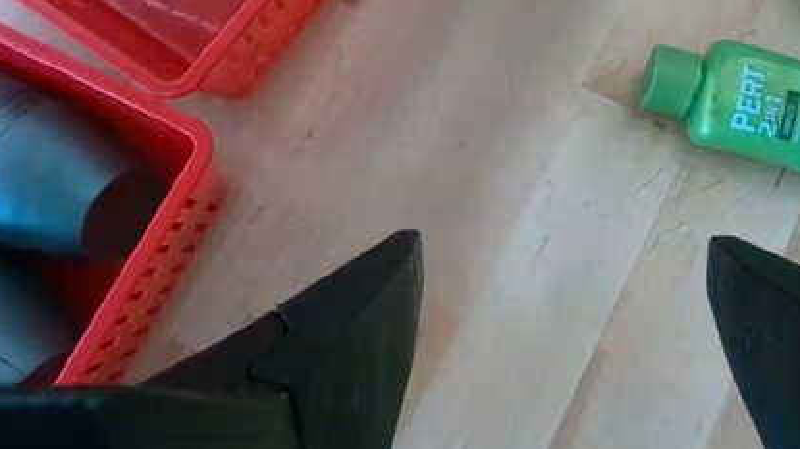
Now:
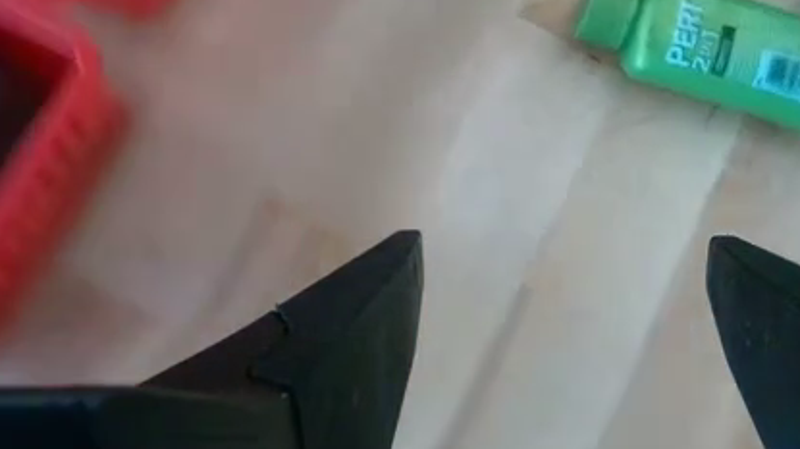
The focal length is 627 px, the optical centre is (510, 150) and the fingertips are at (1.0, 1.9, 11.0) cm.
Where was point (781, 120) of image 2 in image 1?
out of view
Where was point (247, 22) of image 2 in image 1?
[335, 103]
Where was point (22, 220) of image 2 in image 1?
[142, 291]
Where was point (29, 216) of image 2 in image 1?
[146, 286]
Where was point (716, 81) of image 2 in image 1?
[783, 145]
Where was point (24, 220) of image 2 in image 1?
[143, 291]
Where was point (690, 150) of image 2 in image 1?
[759, 214]
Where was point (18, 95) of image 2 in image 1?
[142, 175]
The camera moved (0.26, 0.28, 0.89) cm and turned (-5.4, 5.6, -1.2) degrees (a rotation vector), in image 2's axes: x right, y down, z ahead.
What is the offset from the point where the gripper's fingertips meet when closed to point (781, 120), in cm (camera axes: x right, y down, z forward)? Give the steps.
Same point in image 1: out of view, so can't triangulate
Estimated depth: about 21.4 cm
Right of the camera = (x - centre x) * depth / focal length = (781 - 510) * 21.4 / 627 = 9.2 cm
Down from the camera = (y - centre y) * depth / focal length = (120 - 150) * 21.4 / 627 = -1.0 cm
From the fingertips = (right, down, depth) - fingertips = (9.2, -1.0, 21.4) - (1.0, 1.9, 11.0) = (8.2, -2.9, 10.4) cm
Between the fingers? no
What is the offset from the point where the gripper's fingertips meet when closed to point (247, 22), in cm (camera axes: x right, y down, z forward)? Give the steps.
Same point in image 1: (335, 103)
Lens distortion: small
Without the rotation = (335, 103) rotated by (5.4, -5.6, 1.2) degrees = (266, 36)
Shift in x = 266 - 247 = 19 px
Pixels from centre = 266 - 510 = -244 px
Depth = (focal length * move right - pixels from centre * move ahead) / shift = (627 * 0.26 - (-244) * 0.89) / 19 = (163.02 - (-217.16)) / 19 = 380.18 / 19 = 20.0 cm
Right of the camera = (x - centre x) * depth / focal length = (247 - 510) * 20.0 / 627 = -8.4 cm
Down from the camera = (y - centre y) * depth / focal length = (22 - 150) * 20.0 / 627 = -4.1 cm
From the fingertips = (right, down, depth) - fingertips = (-8.4, -4.1, 20.0) - (1.0, 1.9, 11.0) = (-9.4, -6.0, 9.0) cm
Between the fingers? no
